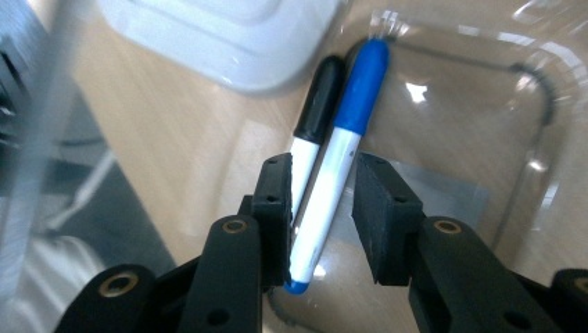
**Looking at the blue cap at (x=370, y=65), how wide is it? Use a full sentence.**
Edge to edge, the blue cap at (x=370, y=65) spans 0.6 inches.

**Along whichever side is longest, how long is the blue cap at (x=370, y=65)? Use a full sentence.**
The length of the blue cap at (x=370, y=65) is about 1.9 inches.

